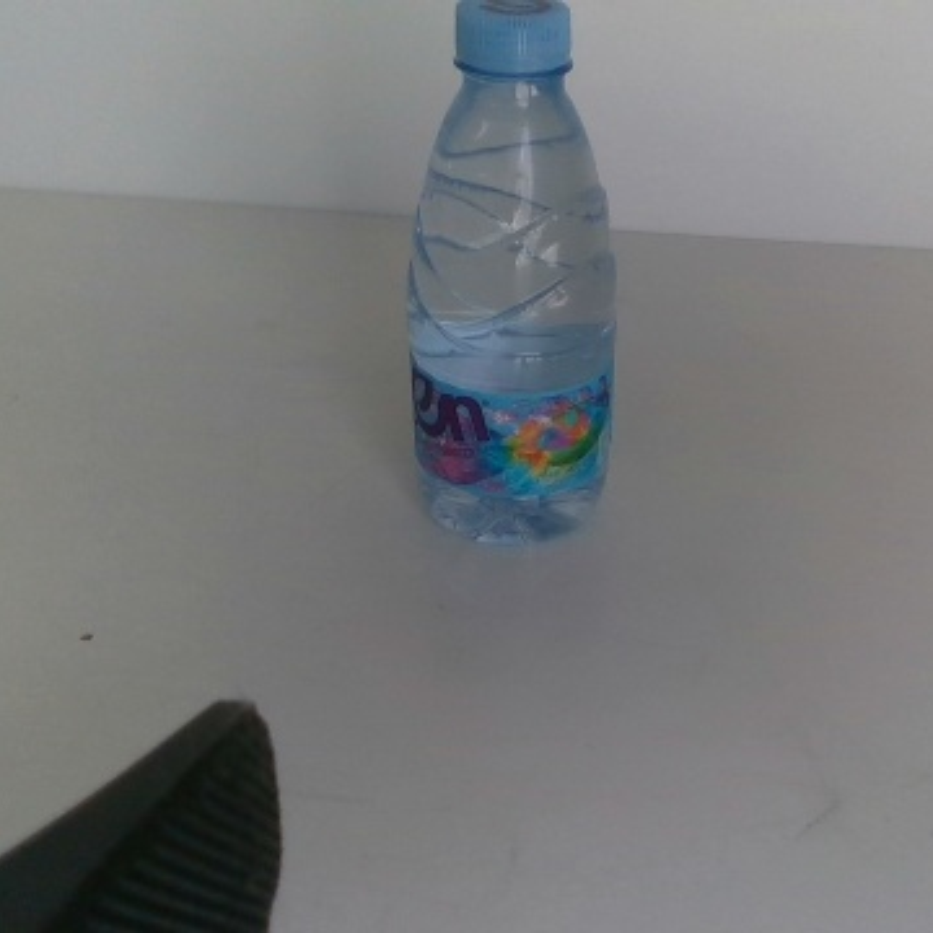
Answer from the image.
(1) What is the Euclidean distance from the gripper fingertips to the bottle at column 514, row 263?
Solution: 237 millimeters
